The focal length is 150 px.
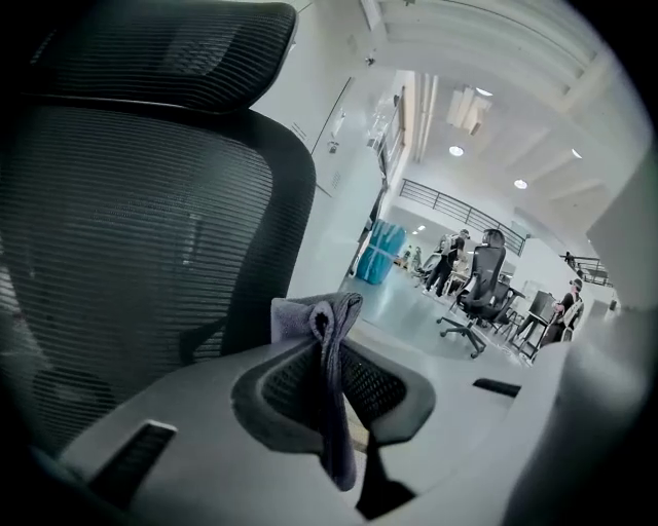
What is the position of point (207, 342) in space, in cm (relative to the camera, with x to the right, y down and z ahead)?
(-10.9, 7.5, 11.2)

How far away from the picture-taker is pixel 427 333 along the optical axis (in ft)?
4.44

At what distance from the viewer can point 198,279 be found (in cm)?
11.4

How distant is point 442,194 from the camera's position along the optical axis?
548.5cm

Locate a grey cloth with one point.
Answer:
[307,312]

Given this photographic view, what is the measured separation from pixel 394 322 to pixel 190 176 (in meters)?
1.66

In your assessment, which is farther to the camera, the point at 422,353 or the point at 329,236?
the point at 422,353

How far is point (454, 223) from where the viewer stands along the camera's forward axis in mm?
5474

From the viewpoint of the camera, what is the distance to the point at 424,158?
17.832 ft

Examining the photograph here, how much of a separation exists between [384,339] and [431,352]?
468 millimetres

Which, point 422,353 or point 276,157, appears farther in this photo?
point 422,353

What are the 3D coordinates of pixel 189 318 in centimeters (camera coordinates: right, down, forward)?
(-11.9, 5.1, 10.5)

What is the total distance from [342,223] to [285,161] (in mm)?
697

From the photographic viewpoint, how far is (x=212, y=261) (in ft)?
0.40

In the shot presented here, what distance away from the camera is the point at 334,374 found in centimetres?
9.1

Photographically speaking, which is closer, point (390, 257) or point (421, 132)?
point (390, 257)

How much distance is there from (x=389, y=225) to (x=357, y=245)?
1158 mm

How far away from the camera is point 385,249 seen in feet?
7.11
